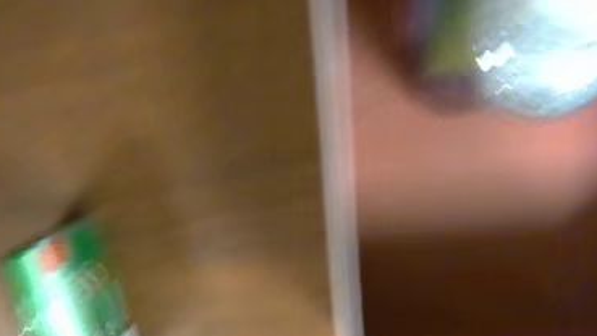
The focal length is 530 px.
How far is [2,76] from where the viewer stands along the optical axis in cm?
25.7

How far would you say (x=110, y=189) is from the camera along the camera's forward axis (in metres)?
0.261

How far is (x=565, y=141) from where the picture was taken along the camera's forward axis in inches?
9.97

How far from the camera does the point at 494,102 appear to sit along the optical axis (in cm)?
25.2

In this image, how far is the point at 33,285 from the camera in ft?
0.786

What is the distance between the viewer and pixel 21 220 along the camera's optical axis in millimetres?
264

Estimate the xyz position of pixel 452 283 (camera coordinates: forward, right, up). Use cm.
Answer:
(26.2, 7.4, -5.7)

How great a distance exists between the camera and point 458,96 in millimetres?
253

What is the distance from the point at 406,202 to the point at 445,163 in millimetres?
25

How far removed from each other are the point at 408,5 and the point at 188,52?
10.4 centimetres

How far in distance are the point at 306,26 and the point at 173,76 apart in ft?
0.221

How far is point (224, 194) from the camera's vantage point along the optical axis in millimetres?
261

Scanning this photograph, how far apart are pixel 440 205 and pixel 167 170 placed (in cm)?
13.4

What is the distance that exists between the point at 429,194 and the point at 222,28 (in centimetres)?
12.6

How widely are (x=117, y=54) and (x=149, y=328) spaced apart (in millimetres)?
143

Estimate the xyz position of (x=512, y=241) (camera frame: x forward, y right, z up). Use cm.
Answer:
(25.9, 10.0, -3.5)

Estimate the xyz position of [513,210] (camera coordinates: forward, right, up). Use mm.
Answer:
(258, 100, -21)

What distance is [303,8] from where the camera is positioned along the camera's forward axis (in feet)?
0.827
